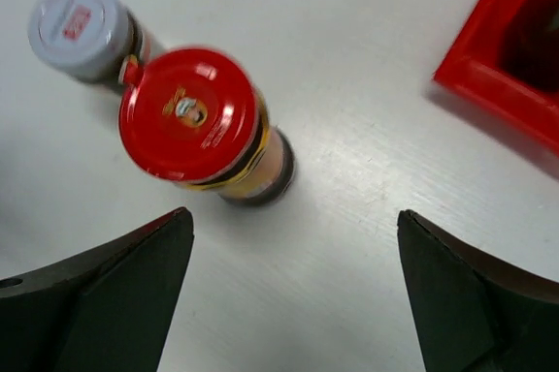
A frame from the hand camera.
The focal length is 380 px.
**Give the horizontal offset in the image from the fingertips to the silver-lidded jar at (78, 29). Give it in millimeters. No need to be exact.**
Lining my fingers up with the silver-lidded jar at (78, 29) takes a sideways move of 135 millimeters left.

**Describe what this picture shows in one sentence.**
Two dark gripper fingers reach over a pale surface that holds a red-lidded jar, a grey-lidded jar and part of a red object in the corner.

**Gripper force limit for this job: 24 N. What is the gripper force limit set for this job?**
24 N

**Compute the depth of the silver-lidded jar at (78, 29) in camera coordinates. Give it in millimeters. No need to be exact.**
The camera sees the silver-lidded jar at (78, 29) at a depth of 227 millimeters.

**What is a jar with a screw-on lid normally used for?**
Storing food or sauces

**The red-lidded dark jar at (194, 116): still ahead of the fingertips after they advance 80 millimeters in the direction they face? True or false?**
false

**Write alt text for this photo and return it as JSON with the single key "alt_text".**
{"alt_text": "Gripper view of a red-lidded jar beside a grey-lidded jar on a pale surface, with part of a red object at the top right."}

